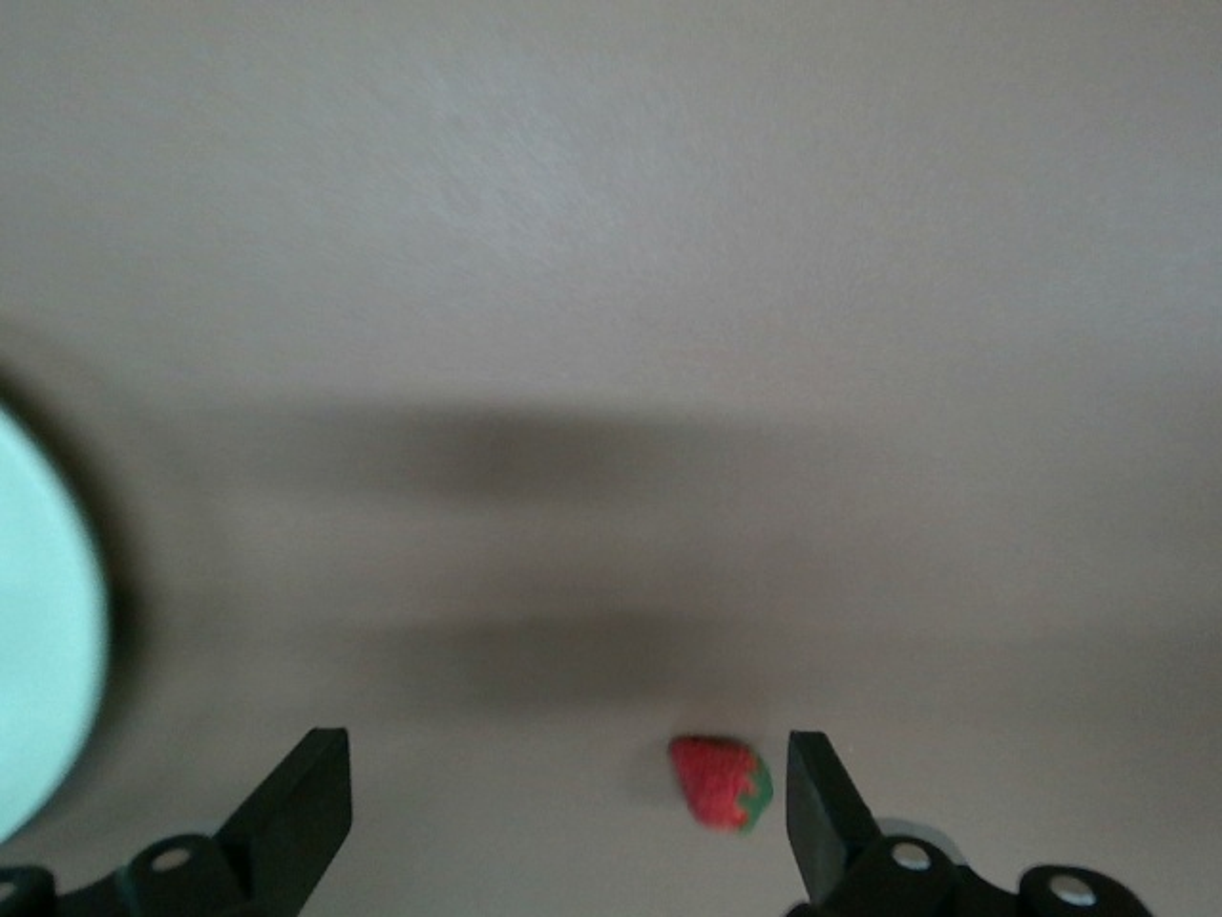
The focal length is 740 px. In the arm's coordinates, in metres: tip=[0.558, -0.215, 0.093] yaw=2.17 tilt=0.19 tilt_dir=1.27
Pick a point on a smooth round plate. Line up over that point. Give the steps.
Smooth round plate: at (52, 587)
Spot straight below the gripper: (553, 577)
Offset right in the image ≈ -0.159 m
Offset up in the image ≈ 0.010 m
Image right, in the arm's axes = (cos(yaw), sin(yaw)) = (cos(2.17), sin(2.17)) = (-0.564, 0.826)
Image up, in the arm's axes = (-sin(yaw), cos(yaw)) = (-0.826, -0.564)
Move = offset right × image right + offset up × image up = -0.159 × (-0.564, 0.826) + 0.010 × (-0.826, -0.564) = (0.081, -0.137) m
Goal = tip + move = (0.558, -0.215) + (0.081, -0.137) = (0.639, -0.352) m
Length of the move = √(0.081² + (-0.137)²) = 0.159 m
Already lined up (within 0.02 m)? 0.159 ≥ 0.02, so no
